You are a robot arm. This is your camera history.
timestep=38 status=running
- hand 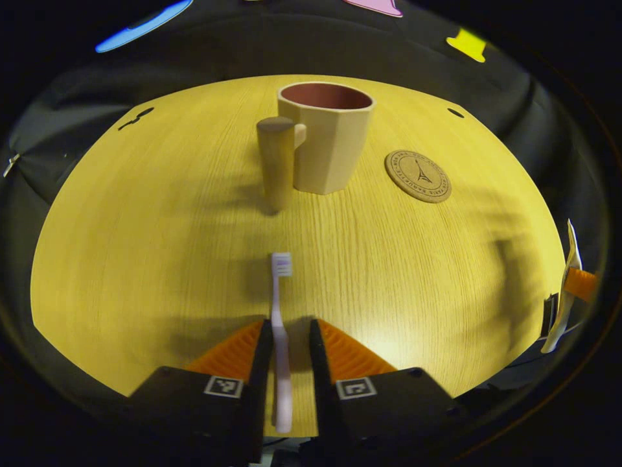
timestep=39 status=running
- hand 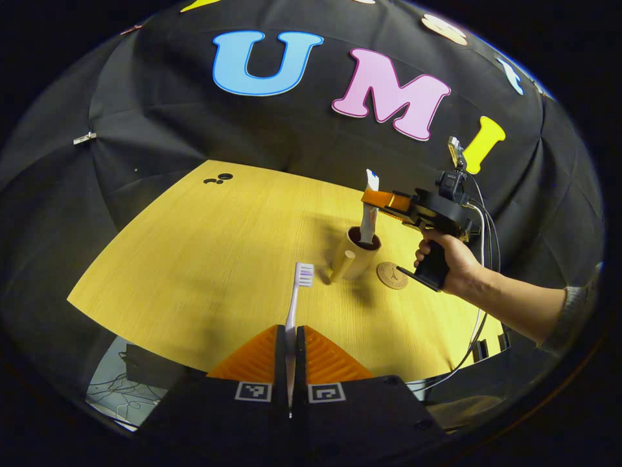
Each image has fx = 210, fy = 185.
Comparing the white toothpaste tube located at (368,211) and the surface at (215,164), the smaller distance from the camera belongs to the white toothpaste tube located at (368,211).
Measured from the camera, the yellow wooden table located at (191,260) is 37 centimetres away.
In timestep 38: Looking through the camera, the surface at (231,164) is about 21 centimetres away.
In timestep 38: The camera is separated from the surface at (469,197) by 21 centimetres.
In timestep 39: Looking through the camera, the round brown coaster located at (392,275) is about 48 centimetres away.
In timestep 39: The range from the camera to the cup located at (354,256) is 37 centimetres.
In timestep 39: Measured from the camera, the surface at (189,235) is 42 centimetres away.
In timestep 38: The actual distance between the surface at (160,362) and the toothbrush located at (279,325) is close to 12 centimetres.
